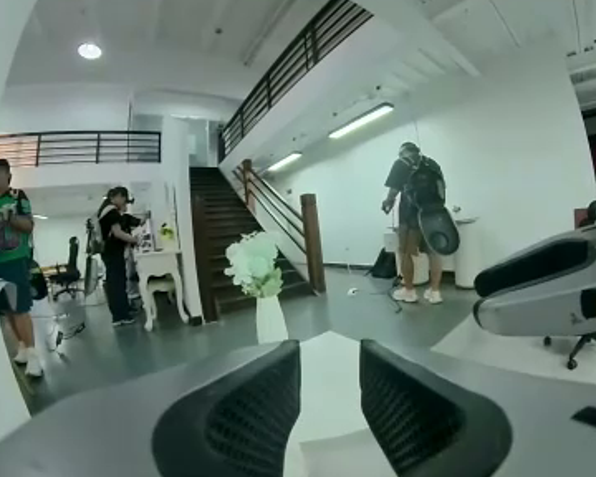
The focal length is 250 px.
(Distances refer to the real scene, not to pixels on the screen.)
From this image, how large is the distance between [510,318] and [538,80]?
3.180 m

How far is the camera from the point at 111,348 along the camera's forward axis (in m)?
1.939

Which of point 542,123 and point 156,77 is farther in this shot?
point 156,77

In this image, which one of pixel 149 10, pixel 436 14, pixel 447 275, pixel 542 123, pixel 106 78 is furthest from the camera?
pixel 106 78

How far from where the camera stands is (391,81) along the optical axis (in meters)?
2.683

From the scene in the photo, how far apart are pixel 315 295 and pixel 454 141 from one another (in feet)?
8.332

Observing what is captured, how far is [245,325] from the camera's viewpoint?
2.367 meters

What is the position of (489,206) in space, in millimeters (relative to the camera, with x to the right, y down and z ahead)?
(2097, -327, 2286)

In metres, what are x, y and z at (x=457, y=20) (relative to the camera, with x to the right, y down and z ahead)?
(1.408, -1.967, 1.508)

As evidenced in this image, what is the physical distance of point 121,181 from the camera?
4.936 m

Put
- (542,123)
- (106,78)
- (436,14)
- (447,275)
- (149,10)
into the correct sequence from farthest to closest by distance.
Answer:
(106,78), (149,10), (447,275), (542,123), (436,14)

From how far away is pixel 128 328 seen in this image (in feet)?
7.910

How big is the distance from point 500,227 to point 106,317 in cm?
476.0

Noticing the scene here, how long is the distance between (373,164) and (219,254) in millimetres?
2597

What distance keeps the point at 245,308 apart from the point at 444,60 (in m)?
3.697

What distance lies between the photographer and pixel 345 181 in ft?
13.252

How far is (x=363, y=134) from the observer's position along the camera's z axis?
3.634 meters

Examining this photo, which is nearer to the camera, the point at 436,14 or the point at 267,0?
the point at 436,14

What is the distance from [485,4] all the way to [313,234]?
2984 millimetres

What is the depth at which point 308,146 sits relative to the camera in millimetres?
4671

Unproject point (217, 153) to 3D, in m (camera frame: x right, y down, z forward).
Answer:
(-2.043, -2.107, 5.981)

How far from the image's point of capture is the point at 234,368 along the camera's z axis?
83 mm

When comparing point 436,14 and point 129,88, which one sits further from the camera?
point 129,88
